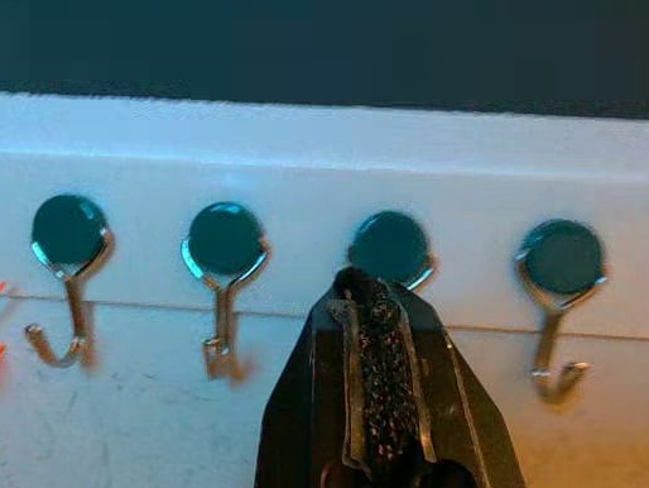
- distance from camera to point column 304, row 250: 13.1 centimeters.
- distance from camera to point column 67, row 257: 13.5 centimeters.
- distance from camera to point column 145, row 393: 13.8 centimeters.
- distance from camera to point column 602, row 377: 12.8 centimeters.
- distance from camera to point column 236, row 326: 13.8 centimeters.
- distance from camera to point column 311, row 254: 13.1 centimeters.
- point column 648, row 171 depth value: 12.5 centimeters.
